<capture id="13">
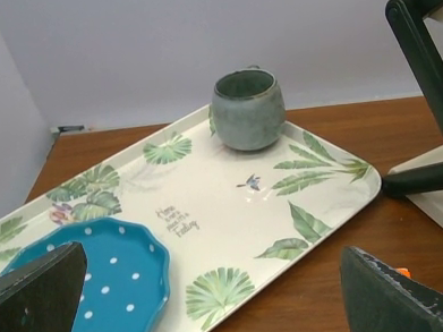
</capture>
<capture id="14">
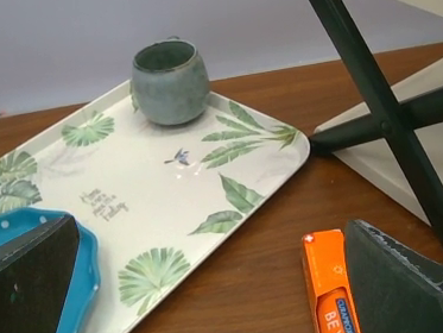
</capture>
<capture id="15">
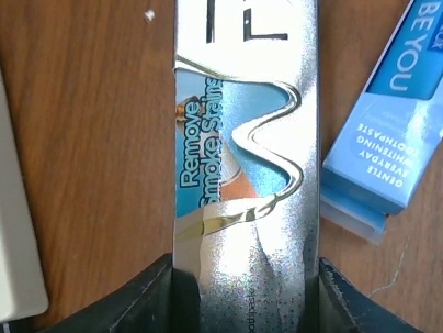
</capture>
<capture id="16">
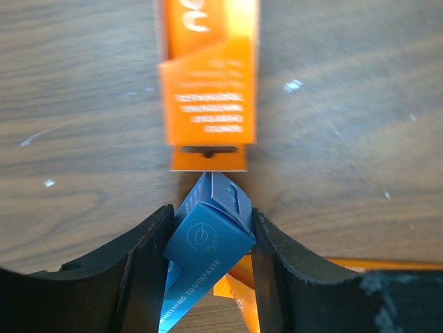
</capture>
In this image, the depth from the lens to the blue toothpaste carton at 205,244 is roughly 11.7 cm.
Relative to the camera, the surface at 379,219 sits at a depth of 16.6 cm.
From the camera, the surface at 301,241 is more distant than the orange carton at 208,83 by 6.6 cm.
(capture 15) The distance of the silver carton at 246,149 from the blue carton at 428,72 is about 9.0 cm.
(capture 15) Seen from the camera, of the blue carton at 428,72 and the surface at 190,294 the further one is the blue carton at 428,72.
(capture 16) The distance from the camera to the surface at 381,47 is 13.0 cm.
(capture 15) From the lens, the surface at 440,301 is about 17.3 cm away.
